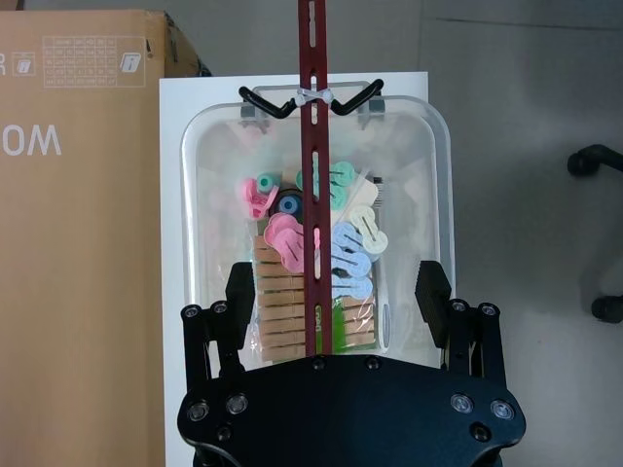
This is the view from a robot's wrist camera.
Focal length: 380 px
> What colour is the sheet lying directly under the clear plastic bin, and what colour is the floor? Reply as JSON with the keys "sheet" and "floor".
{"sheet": "white", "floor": "grey"}
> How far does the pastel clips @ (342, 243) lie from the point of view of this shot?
The depth of the pastel clips @ (342, 243) is 0.419 m.
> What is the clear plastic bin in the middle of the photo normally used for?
It is normally used for storing and carrying small items.
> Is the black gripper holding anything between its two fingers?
No, its fingers are open and nothing is gripped between them.
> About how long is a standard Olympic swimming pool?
A standard Olympic swimming pool is 50 metres long.
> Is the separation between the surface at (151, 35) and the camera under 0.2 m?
no
